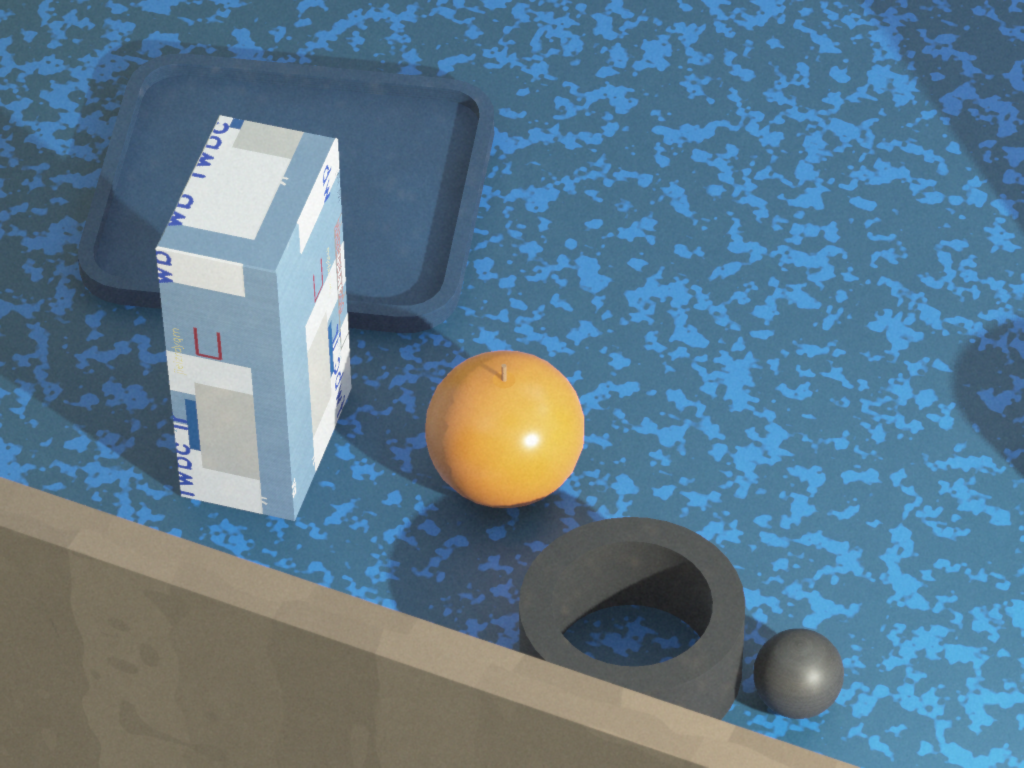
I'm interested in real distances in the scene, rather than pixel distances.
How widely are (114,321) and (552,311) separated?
22.6cm

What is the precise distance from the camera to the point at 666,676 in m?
1.96

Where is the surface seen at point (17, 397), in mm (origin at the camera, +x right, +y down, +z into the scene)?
(-251, 7, 2142)

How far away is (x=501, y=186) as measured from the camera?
2240 millimetres

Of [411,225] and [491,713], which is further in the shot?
[411,225]

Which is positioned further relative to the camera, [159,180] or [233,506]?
[159,180]

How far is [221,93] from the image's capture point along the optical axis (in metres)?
2.29

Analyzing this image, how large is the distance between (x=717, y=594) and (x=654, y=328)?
223mm

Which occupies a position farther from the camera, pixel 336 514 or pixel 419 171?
pixel 419 171

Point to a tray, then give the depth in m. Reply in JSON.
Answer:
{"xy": [385, 171], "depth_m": 2.244}

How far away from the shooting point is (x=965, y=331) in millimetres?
2167

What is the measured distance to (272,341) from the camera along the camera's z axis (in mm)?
1989

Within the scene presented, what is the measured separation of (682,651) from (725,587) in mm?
52

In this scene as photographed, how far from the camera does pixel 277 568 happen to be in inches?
81.29

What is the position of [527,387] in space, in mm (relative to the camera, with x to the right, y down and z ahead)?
(8, 2, 2048)

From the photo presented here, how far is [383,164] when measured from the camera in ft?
7.37

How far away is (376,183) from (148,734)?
2.444ft

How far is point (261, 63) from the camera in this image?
2.29 metres
